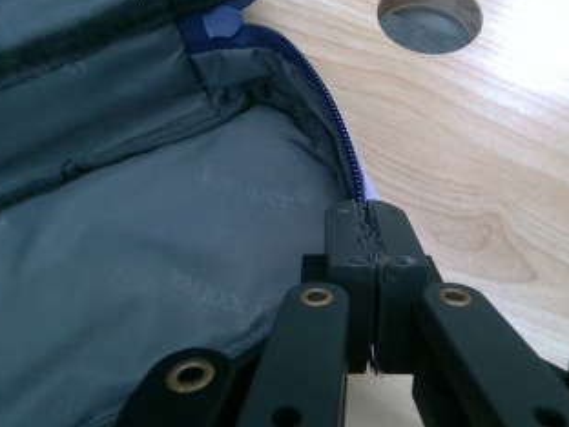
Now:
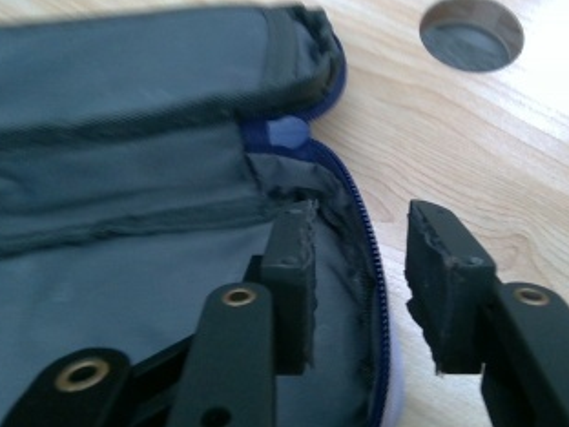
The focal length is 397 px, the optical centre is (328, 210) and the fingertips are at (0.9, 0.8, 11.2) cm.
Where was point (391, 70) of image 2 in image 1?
[351, 57]
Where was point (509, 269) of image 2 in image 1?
[483, 248]
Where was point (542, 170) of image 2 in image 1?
[509, 146]
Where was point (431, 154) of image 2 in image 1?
[397, 138]
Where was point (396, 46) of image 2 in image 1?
[355, 33]
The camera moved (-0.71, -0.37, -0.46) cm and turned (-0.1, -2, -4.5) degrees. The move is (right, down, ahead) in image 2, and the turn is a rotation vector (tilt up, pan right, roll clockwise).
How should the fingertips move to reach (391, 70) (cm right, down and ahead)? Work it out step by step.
Same point in image 1: (351, 57)
Lens distortion: small
Corrected for the turn = (351, 57) rotated by (0.1, 2, 4.5) degrees = (377, 59)
Parallax in x = 377 - 391 = -14 px
Pixels from centre = 377 - 328 = 49 px
Depth = (focal length * move right - pixels from centre * move ahead) / parallax = (397 * (-0.71) - 49 * (-0.46)) / (-14) = (-281.87 - (-22.54)) / (-14) = -259.33 / (-14) = 18.5 cm
Right of the camera = (x - centre x) * depth / focal length = (391 - 328) * 18.5 / 397 = 2.9 cm
Down from the camera = (y - centre y) * depth / focal length = (70 - 210) * 18.5 / 397 = -6.5 cm
Offset = (right, down, depth) - fingertips = (2.9, -6.5, 18.5) - (0.9, 0.8, 11.2) = (2.0, -7.3, 7.3) cm
Between the fingers? no
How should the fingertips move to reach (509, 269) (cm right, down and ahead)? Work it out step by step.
Same point in image 1: (483, 248)
Lens distortion: small
Corrected for the turn = (483, 248) rotated by (0.1, 2, 4.5) degrees = (496, 261)
Parallax in x = 496 - 509 = -13 px
Pixels from centre = 496 - 328 = 168 px
Depth = (focal length * move right - pixels from centre * move ahead) / parallax = (397 * (-0.71) - 168 * (-0.46)) / (-13) = (-281.87 - (-77.28)) / (-13) = -204.59 / (-13) = 15.7 cm
Right of the camera = (x - centre x) * depth / focal length = (509 - 328) * 15.7 / 397 = 7.2 cm
Down from the camera = (y - centre y) * depth / focal length = (269 - 210) * 15.7 / 397 = 2.3 cm
Offset = (right, down, depth) - fingertips = (7.2, 2.3, 15.7) - (0.9, 0.8, 11.2) = (6.3, 1.5, 4.5) cm
Between the fingers? no
